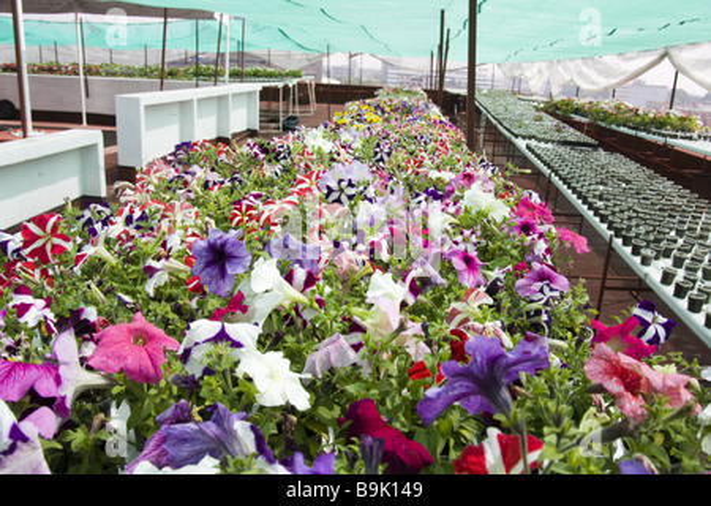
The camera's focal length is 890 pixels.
Looking at the petunia flower at <201, 438> and pixel <131, 217>, what sits nearer the lens is the petunia flower at <201, 438>.
The z-distance from the camera to the lavender flower at <484, 377> is 0.55 metres.
The camera is separated from the pink petunia at <634, 381> by 0.57 metres.
Relative to the camera, pixel <146, 389> sits at a depth of 0.58 metres.
In the real scene, the petunia flower at <201, 438> and the lavender flower at <484, 377> are separated by 0.18 metres, point to point.
distance from the pink petunia at <634, 381> to pixel <131, 217> is roughly 0.40 metres
